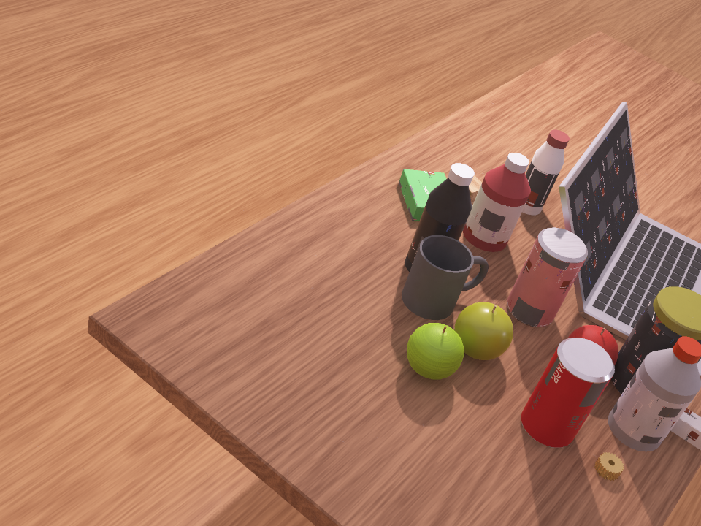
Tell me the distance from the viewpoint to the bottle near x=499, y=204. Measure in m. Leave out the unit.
1.31
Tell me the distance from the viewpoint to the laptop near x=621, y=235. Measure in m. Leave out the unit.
1.42
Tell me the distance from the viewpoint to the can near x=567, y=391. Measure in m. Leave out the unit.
1.04
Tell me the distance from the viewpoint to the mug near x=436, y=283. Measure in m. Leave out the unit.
1.18
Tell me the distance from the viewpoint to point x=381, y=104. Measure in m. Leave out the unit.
2.83
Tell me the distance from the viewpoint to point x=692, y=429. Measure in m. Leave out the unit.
1.15
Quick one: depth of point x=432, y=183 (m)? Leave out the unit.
1.40
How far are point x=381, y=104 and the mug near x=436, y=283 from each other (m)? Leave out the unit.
1.72
